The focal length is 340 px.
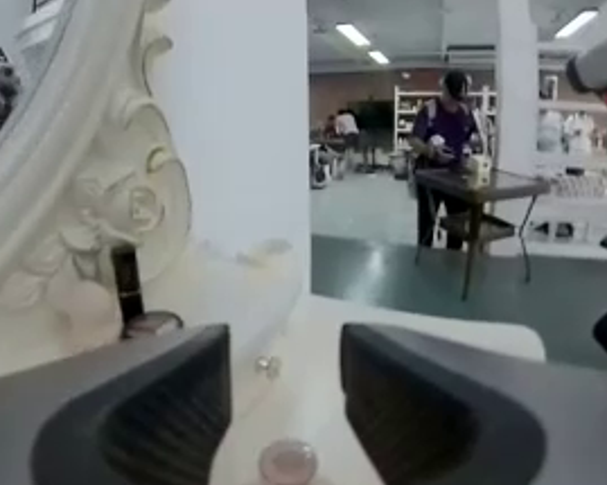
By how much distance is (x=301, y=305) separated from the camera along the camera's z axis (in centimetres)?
52.5

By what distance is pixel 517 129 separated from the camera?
7.487 feet

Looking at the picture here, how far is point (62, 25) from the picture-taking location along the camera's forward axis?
0.652 ft

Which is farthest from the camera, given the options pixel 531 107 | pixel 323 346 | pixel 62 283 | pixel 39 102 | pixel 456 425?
pixel 531 107

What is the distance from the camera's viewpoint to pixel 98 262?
265 mm

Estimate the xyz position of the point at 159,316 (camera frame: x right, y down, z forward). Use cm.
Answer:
(-11.7, 6.5, 27.3)

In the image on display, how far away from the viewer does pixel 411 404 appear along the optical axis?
3.32 inches

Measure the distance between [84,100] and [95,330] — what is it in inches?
7.02

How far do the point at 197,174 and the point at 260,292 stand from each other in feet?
0.568

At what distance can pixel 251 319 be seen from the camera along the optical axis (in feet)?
1.043

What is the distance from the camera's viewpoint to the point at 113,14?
0.701 ft

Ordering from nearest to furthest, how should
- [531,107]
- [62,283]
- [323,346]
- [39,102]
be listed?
1. [39,102]
2. [62,283]
3. [323,346]
4. [531,107]

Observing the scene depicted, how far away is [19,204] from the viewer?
19.1 cm

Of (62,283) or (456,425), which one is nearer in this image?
(456,425)

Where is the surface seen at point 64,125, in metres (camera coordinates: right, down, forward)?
(-0.177, -0.079, 0.206)

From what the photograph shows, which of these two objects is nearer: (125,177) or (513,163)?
(125,177)

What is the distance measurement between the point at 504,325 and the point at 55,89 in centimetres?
56.7

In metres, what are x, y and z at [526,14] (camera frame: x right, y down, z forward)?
(1.718, -1.578, 1.919)

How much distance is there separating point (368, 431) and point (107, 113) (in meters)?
0.278

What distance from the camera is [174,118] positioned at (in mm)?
358

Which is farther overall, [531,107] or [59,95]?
[531,107]

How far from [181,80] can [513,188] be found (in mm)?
2179

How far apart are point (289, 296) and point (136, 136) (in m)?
0.222
